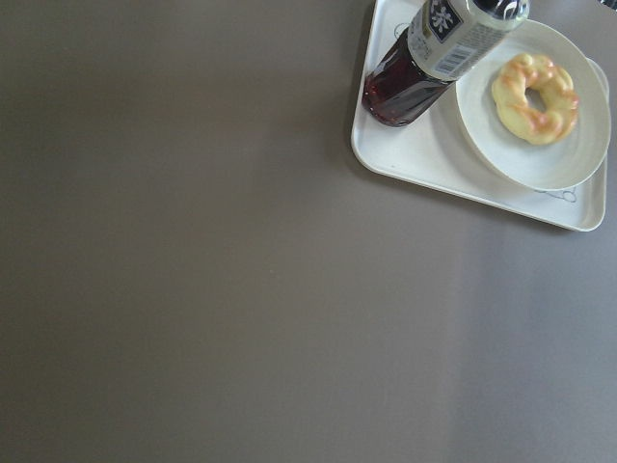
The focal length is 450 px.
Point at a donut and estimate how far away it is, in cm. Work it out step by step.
Pixel: (525, 71)
Edge pixels: (503, 66), (569, 132)
Apparent span = √((569 − 503)² + (132 − 66)²) = 93 px
Physical span ≈ 10.2 cm
Distance = focal length × physical span / apparent span = 450 × 10.2 / 93 = 49.4 cm
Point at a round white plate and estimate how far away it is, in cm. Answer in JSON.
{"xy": [562, 164], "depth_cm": 49.5}
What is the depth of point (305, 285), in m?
0.414
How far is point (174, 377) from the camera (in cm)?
37.8
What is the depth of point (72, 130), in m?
0.392
